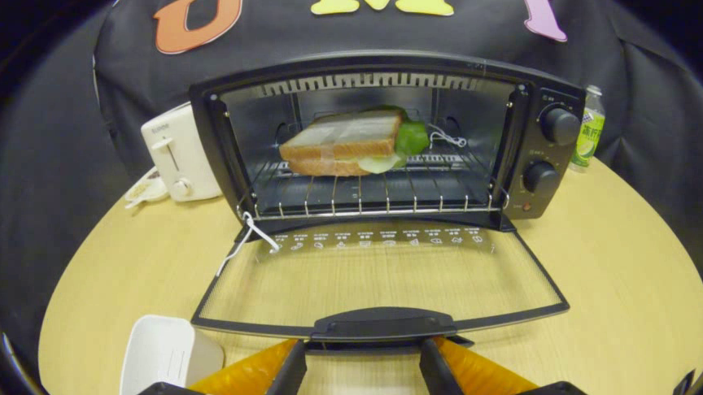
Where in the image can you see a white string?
(255, 229)

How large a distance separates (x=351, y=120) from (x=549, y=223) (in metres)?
0.265

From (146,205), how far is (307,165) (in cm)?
36.8

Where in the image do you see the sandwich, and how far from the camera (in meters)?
(347, 145), 0.203 meters

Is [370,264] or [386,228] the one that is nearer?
[370,264]

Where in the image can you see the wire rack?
[376,198]

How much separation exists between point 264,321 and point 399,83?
0.219 m

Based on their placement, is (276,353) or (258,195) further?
(258,195)

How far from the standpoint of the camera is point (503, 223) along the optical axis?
8.87 inches

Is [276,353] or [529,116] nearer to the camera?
[276,353]

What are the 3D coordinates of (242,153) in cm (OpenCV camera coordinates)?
(-9.3, -4.7, 20.9)

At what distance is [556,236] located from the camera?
0.228 metres

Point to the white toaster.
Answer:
(181, 153)

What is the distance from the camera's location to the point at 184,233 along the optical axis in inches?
10.83

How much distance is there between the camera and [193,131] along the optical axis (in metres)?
0.265

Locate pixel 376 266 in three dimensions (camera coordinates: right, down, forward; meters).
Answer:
(0.021, 0.066, 0.211)

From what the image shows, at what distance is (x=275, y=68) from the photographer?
15.5 cm

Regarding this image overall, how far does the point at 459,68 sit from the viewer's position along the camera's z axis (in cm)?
15.1

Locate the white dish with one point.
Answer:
(159, 353)

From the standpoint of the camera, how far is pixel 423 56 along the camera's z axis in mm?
148

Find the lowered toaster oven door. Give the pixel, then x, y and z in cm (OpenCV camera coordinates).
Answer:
(380, 283), at (2.2, 7.6, 19.4)

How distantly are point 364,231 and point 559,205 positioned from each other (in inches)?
10.97

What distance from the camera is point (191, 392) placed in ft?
0.179
